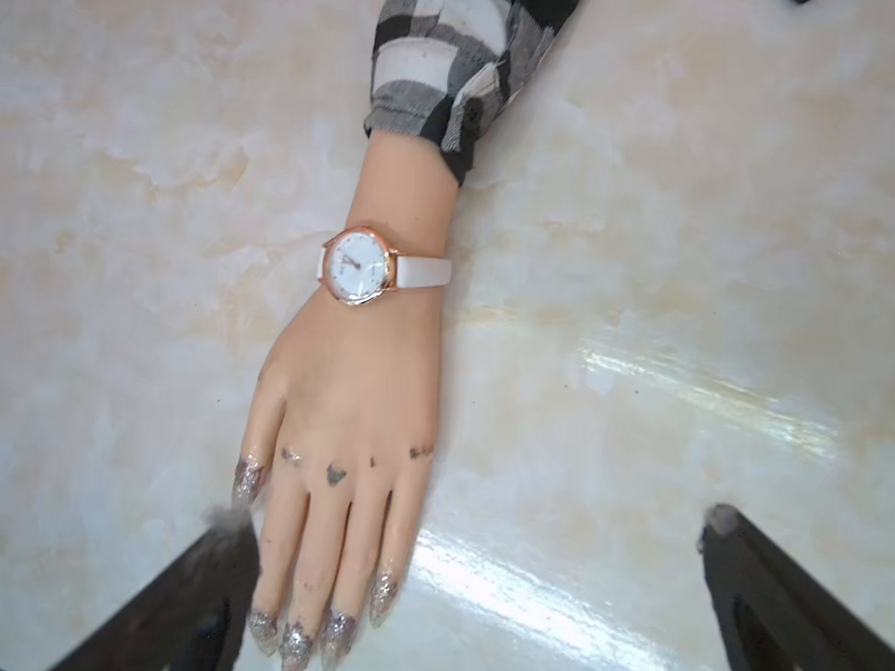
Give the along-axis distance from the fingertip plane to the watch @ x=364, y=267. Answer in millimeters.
113 mm
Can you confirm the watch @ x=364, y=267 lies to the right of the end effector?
no
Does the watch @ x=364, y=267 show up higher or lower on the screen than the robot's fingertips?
higher
